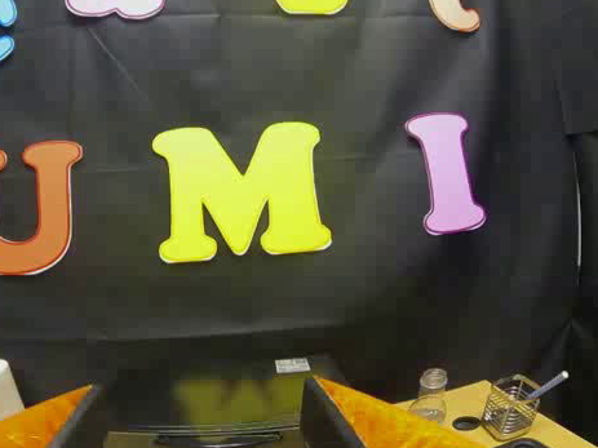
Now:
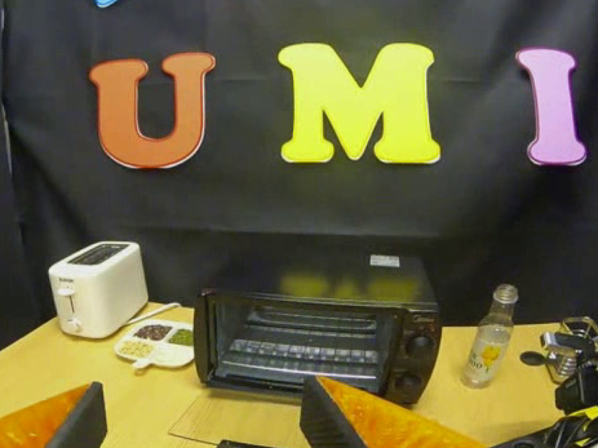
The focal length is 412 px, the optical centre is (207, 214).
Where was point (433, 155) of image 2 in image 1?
[323, 241]
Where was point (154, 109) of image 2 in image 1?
[14, 206]
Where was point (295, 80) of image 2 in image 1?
[171, 171]
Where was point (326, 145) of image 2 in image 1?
[207, 241]
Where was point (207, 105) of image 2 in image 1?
[74, 201]
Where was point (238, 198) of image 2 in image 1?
[111, 305]
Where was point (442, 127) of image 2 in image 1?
[331, 209]
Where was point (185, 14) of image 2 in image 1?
[50, 95]
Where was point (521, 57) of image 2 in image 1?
[410, 126]
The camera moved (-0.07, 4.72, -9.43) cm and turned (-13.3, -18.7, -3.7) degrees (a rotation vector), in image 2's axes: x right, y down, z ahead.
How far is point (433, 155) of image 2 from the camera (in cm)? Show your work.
In image 1: (323, 241)
Lens distortion: too large to triangulate
Depth by eye ≈ 71.6 cm
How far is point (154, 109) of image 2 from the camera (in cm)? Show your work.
In image 1: (14, 206)
Lens distortion: too large to triangulate
Depth by eye ≈ 86.3 cm
